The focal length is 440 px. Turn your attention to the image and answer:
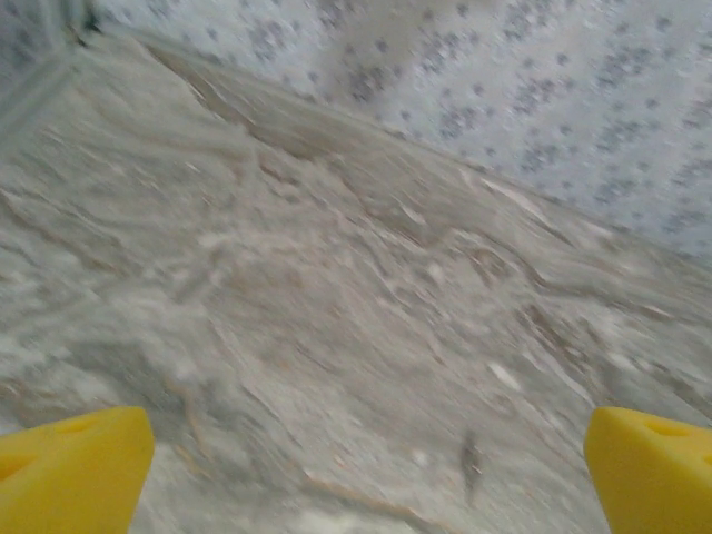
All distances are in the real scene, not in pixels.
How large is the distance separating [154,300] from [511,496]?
0.983 ft

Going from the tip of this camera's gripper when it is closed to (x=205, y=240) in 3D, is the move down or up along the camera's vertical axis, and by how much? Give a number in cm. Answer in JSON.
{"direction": "up", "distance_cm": 5.7}

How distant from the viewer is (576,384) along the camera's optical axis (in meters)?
0.407

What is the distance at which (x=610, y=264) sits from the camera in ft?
1.746

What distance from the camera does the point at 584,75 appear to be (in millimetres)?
453

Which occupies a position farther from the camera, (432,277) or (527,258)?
(527,258)

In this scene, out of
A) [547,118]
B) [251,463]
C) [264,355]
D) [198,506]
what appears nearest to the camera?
[198,506]

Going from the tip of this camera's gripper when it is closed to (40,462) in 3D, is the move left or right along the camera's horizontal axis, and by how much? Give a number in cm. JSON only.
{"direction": "left", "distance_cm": 5.1}

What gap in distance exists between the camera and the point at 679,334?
506 millimetres

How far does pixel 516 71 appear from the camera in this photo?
1.512 ft

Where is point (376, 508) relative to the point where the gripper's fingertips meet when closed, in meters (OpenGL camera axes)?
(0.009, -0.125, -0.194)

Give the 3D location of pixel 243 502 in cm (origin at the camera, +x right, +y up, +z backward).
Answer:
(-7.2, -14.2, -26.3)

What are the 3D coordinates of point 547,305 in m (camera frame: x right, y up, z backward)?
(0.194, -0.039, -0.453)

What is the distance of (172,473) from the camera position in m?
0.258

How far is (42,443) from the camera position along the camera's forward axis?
7.3cm

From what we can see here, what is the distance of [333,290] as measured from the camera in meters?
0.368

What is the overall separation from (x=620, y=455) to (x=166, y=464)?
25.6 centimetres

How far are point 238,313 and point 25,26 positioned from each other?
367 millimetres

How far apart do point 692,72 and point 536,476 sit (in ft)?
1.393

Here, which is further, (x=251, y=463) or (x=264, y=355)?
(x=264, y=355)

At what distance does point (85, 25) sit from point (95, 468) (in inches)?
21.54

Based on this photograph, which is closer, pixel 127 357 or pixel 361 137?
pixel 127 357

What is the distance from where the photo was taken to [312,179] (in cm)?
43.0

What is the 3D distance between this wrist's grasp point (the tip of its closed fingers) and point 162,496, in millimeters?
218

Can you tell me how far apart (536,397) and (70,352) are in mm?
361

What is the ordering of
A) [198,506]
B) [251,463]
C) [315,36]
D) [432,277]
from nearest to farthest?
[198,506] → [251,463] → [432,277] → [315,36]

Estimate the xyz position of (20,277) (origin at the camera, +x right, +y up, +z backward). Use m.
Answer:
(-0.226, -0.007, -0.286)
